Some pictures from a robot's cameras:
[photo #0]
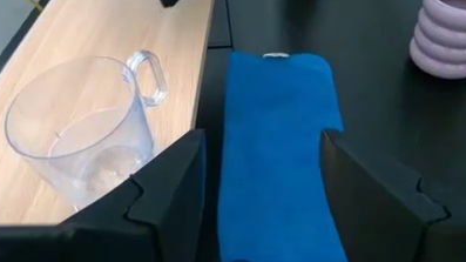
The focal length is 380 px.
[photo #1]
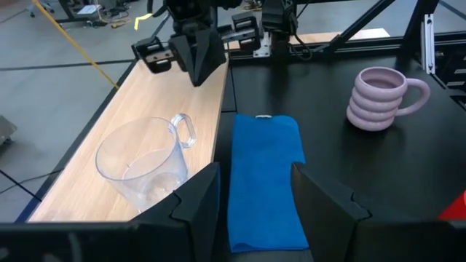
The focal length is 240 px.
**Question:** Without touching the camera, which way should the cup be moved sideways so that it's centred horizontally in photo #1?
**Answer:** right

